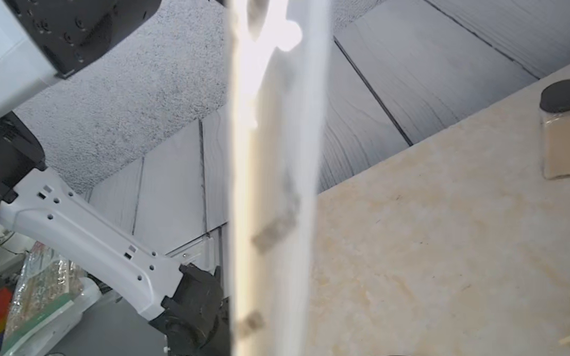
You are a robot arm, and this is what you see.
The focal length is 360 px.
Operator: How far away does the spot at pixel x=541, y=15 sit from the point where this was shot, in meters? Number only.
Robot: 0.660
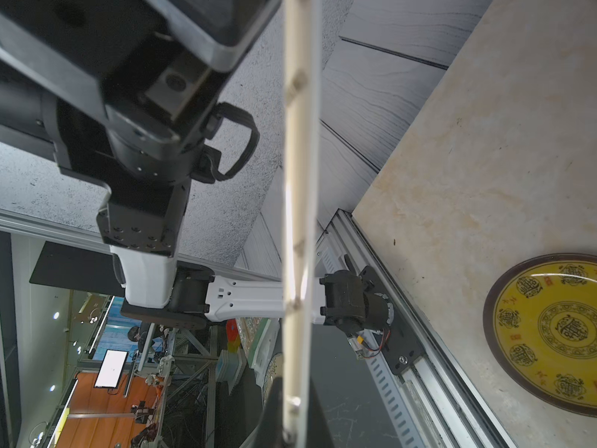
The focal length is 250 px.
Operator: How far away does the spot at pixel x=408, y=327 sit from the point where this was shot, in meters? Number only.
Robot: 0.417
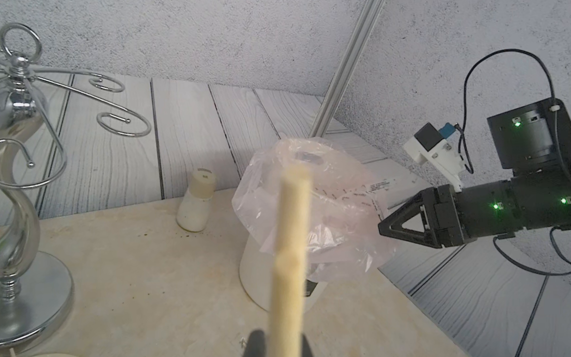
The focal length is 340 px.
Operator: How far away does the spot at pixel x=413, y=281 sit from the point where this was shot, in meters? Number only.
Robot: 0.845
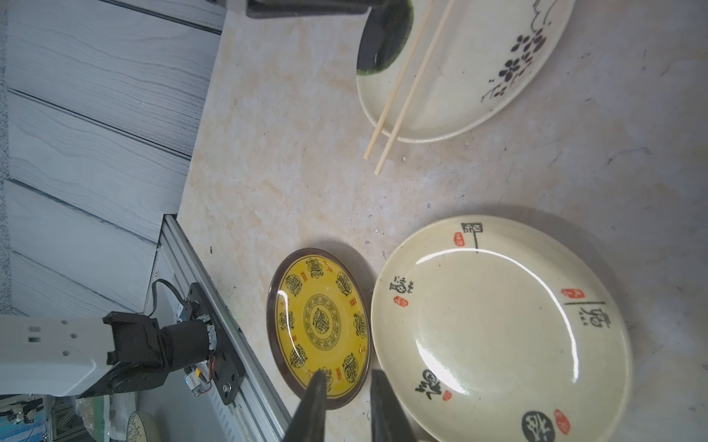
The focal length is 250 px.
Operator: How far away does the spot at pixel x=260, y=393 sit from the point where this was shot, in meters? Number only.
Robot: 0.330
